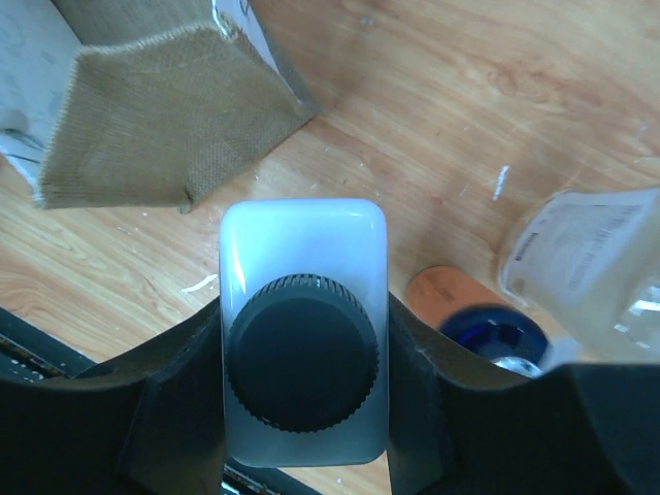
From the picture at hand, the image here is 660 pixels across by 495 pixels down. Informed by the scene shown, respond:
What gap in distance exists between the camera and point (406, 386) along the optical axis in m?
0.098

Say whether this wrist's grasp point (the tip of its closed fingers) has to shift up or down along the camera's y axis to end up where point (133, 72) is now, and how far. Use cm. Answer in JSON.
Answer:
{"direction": "up", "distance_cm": 9.7}

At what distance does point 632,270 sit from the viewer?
0.159 m

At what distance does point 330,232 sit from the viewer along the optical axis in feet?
0.346

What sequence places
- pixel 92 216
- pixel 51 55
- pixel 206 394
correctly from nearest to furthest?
pixel 206 394 < pixel 51 55 < pixel 92 216

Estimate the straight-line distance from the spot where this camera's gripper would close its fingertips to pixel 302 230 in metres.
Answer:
0.049

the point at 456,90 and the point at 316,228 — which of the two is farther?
the point at 456,90

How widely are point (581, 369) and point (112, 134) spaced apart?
0.727 feet

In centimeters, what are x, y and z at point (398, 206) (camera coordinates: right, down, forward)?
(5.5, -2.9, 30.8)

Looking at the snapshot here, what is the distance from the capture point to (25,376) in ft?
1.171

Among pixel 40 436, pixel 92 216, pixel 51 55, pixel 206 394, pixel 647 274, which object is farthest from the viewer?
pixel 92 216

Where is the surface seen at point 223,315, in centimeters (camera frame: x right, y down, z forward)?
(-2.8, 1.9, 10.9)

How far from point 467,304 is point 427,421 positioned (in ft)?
0.424

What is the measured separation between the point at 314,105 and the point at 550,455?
0.969 feet

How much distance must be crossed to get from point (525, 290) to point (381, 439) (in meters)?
0.175

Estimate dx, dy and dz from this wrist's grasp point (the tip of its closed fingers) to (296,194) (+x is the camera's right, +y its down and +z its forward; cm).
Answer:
(-1.8, -5.9, 16.7)

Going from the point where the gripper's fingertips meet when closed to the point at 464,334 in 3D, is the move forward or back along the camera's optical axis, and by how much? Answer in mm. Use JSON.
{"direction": "forward", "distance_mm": 30}

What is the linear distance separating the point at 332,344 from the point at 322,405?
1.5 cm

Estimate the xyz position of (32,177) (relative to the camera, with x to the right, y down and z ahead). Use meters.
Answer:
(-0.127, -0.029, 0.171)

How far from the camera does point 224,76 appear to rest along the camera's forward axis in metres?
0.200

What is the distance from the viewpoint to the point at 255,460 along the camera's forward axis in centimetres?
11.1

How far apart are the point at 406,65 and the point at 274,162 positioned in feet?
0.404

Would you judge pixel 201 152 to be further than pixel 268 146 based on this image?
No

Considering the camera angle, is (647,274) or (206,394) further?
(647,274)

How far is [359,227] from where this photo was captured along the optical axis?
0.346 ft

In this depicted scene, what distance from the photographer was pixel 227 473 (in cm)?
35.1

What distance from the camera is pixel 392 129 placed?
0.994 feet
